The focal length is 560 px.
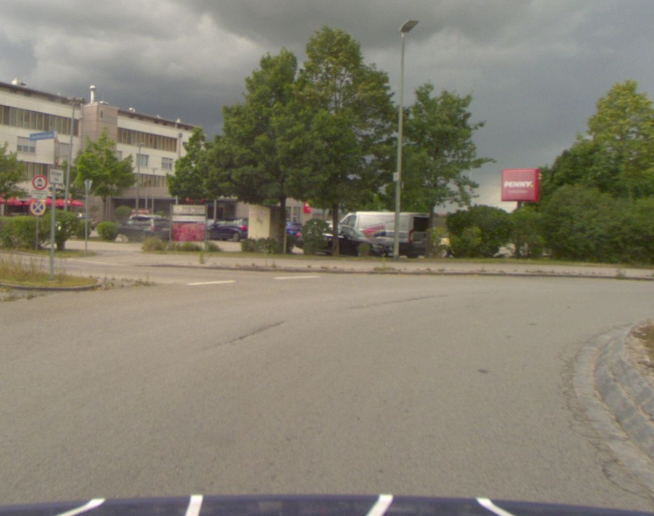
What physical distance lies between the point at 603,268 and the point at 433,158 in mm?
7158

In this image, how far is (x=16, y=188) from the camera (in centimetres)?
4358

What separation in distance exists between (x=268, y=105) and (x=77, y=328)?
14742 millimetres

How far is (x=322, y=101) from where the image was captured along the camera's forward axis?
20.0 metres

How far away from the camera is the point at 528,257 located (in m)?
27.8

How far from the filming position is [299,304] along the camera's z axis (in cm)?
1095

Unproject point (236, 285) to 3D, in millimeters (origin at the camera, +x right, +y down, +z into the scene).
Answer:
(-2332, 677, 13671)

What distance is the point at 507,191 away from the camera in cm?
2988

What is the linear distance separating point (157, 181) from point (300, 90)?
5794 cm

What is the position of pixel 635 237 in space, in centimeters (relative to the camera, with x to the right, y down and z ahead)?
(1080, -87, 2385)

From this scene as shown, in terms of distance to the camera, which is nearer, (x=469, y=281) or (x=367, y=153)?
(x=469, y=281)

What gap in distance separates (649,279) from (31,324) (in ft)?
63.2

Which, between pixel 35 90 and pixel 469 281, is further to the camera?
pixel 35 90

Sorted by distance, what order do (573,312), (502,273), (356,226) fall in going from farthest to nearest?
(356,226), (502,273), (573,312)

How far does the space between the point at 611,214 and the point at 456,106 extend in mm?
7072

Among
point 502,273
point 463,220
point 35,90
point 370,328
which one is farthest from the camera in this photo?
point 35,90

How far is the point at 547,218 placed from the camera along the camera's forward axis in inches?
1014

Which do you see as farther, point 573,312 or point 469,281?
point 469,281

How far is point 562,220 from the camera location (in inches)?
980

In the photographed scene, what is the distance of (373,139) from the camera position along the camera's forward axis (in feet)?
78.5

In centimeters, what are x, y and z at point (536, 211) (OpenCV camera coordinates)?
(888, -220, 2793)

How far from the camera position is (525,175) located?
1155 inches

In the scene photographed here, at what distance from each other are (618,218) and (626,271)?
8.04ft
